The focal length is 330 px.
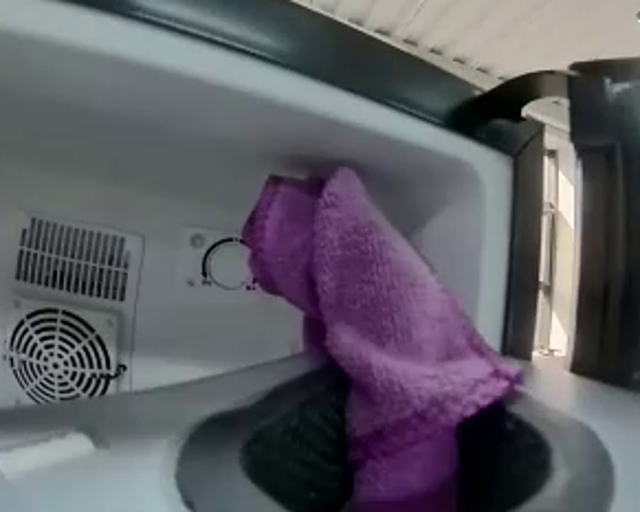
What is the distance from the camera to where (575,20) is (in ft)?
4.682

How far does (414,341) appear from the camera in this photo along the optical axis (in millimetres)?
88

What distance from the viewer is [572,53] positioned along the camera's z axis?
1.745m

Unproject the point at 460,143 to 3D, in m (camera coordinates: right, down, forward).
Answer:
(0.043, -0.034, 0.093)

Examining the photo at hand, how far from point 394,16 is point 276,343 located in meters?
2.492

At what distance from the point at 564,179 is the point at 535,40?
1.558 metres

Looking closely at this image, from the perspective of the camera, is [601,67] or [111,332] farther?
[111,332]

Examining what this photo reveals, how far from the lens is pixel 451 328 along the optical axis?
9.0 centimetres

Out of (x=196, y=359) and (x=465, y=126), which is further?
(x=196, y=359)

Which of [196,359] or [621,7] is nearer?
[196,359]

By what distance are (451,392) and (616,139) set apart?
72mm

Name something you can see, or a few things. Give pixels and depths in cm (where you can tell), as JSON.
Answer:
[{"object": "purple cloth", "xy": [372, 315], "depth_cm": 9.3}, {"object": "small dial", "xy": [227, 266], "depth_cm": 26.1}, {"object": "round fan grille", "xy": [51, 354]}]

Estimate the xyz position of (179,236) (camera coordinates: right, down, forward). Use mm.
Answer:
(-104, -12, 249)

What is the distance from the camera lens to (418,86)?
7.3 centimetres

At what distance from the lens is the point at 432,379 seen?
0.083 metres

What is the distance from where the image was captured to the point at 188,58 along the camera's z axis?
6.0 centimetres

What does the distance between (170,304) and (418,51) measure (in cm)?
275.1

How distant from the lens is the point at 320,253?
10.0 cm
